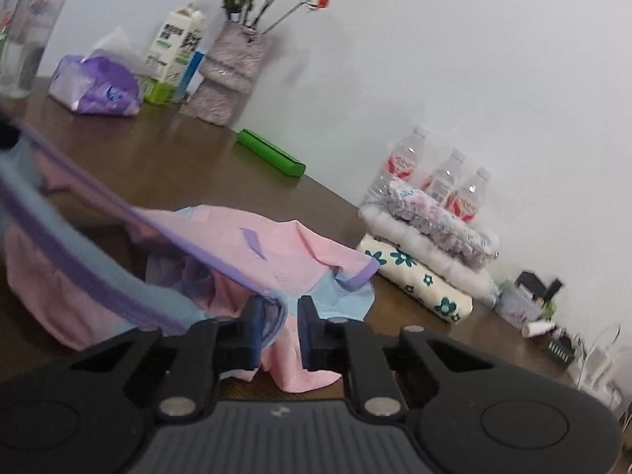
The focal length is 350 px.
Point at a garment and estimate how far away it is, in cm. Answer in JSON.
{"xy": [444, 301], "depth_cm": 40.9}
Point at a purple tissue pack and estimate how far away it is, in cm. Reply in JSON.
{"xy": [97, 85], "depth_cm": 43.9}
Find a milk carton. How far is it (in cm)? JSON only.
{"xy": [181, 34], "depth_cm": 64.0}
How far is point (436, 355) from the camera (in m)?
0.07
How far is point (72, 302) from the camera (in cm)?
14.1
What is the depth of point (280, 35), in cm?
78.9
